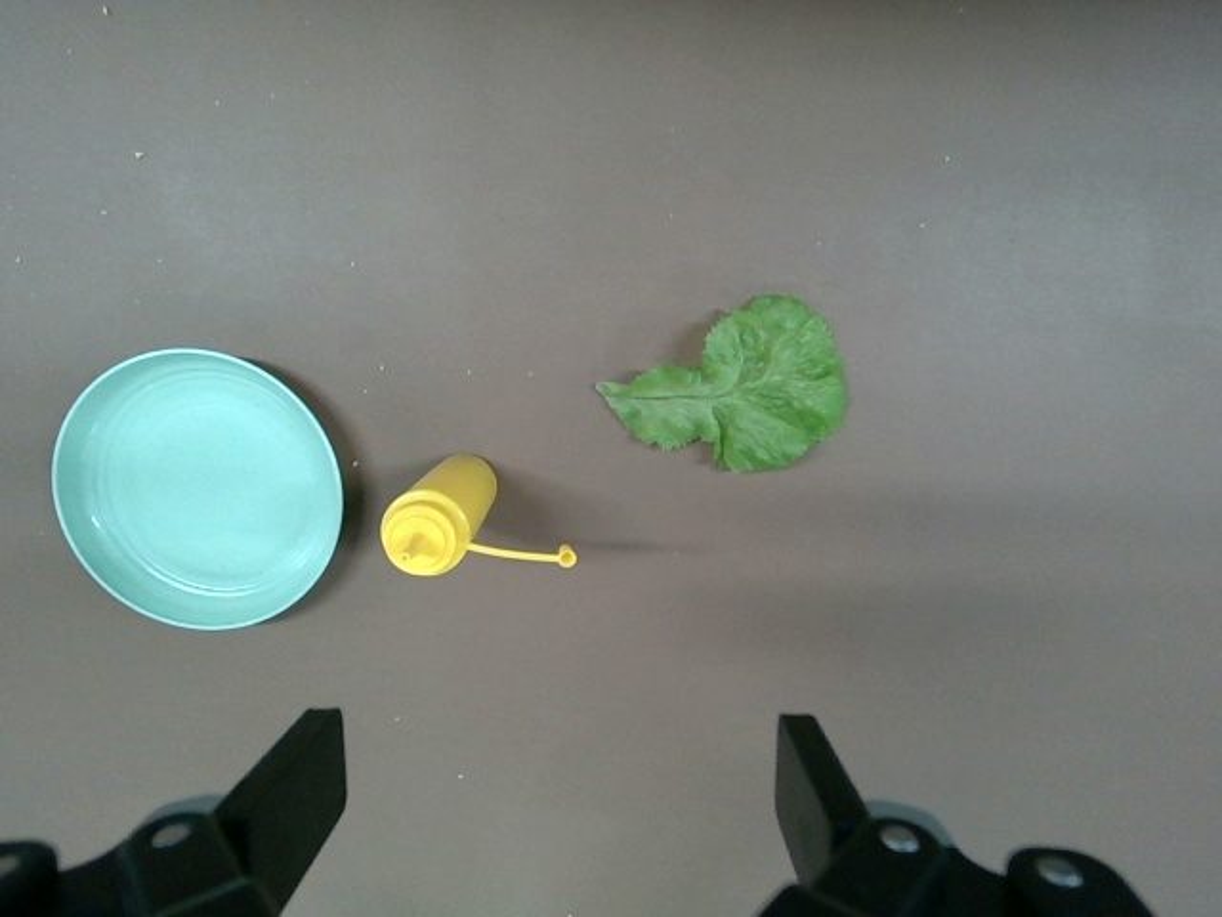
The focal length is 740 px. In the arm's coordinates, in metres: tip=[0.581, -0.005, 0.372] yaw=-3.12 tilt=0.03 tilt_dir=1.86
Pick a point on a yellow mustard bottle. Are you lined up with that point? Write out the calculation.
Yellow mustard bottle: pixel (440, 516)
Going straight down, the gripper lands at: (591, 471)
Offset right in the picture ≈ -0.077 m
Offset up in the picture ≈ 0.000 m
Picture right, in the arm's axes = (cos(yaw), sin(yaw)) = (cos(-3.12), sin(-3.12)) = (-1.000, -0.022)
Picture up, in the arm's axes = (-sin(yaw), cos(yaw)) = (0.022, -1.000)
Move = offset right × picture right + offset up × picture up = -0.077 × (-1.000, -0.022) + 0.000 × (0.022, -1.000) = (0.077, 0.002) m
Goal = tip + move = (0.581, -0.005) + (0.077, 0.002) = (0.658, -0.003) m
Length of the move = √(0.077² + 0.002²) = 0.077 m
Lined up (within 0.02 m)? 0.077 ≥ 0.02, so no
